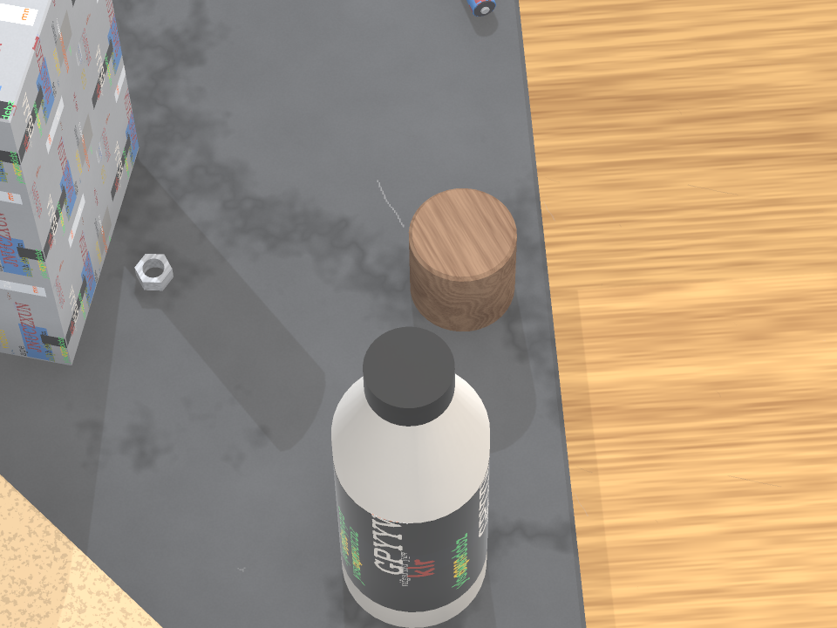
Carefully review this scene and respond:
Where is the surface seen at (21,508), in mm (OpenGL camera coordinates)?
(-145, -71, -1020)

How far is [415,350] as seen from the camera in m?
0.910

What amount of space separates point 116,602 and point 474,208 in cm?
20.4

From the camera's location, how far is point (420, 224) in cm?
106.4

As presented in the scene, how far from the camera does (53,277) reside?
1029 millimetres

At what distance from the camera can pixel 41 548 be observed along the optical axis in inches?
39.87

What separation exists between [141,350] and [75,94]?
121 mm

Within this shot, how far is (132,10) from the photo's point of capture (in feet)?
3.822

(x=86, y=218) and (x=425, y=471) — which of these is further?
(x=86, y=218)

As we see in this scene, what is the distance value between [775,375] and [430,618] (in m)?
0.996

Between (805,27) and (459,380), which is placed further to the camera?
(805,27)

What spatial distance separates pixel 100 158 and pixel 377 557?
0.657 feet

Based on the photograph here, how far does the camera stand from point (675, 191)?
81.15 inches

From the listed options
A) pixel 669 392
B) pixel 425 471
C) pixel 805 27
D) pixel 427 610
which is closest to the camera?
pixel 425 471

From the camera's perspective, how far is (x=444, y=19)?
1161 mm

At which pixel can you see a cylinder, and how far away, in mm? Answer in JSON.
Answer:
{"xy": [462, 259], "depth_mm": 1057}

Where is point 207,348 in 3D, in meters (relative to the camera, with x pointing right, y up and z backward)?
(-0.082, -0.013, -1.087)

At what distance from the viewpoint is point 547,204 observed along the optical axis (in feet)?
6.748
